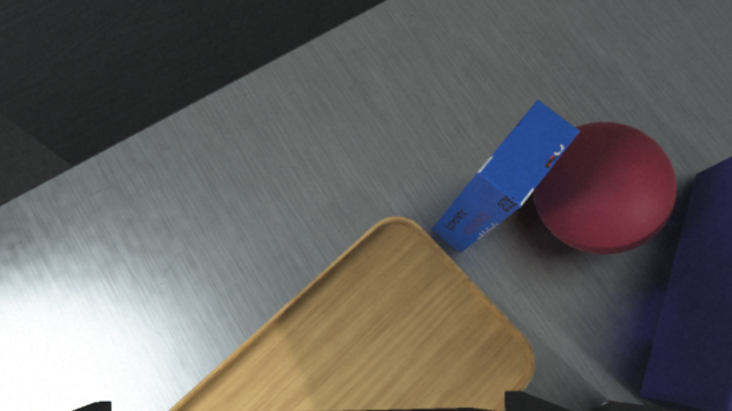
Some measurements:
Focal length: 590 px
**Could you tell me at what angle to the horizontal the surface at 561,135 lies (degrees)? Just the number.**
0

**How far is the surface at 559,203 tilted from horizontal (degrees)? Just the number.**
67

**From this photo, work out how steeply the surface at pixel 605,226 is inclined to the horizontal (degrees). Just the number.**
53

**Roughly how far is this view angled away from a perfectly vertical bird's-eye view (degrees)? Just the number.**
14

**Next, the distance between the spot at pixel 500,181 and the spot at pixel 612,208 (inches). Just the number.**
3

